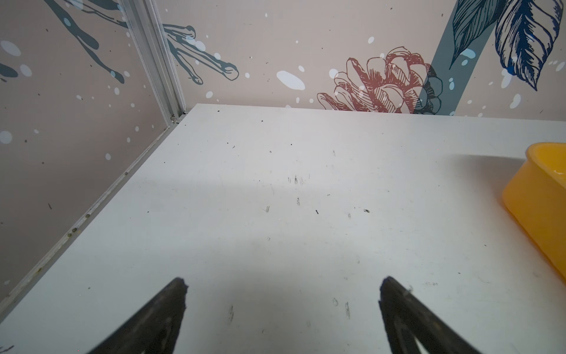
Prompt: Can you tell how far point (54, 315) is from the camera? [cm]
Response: 16.5 cm, roughly.

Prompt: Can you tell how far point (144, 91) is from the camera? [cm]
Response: 39.5 cm, roughly.

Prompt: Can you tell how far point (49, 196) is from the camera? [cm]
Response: 25.0 cm, roughly.

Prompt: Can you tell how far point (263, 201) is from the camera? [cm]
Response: 25.3 cm, roughly.

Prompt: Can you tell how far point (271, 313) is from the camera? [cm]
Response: 16.7 cm, roughly.

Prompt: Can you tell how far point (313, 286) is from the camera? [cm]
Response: 18.3 cm, roughly.

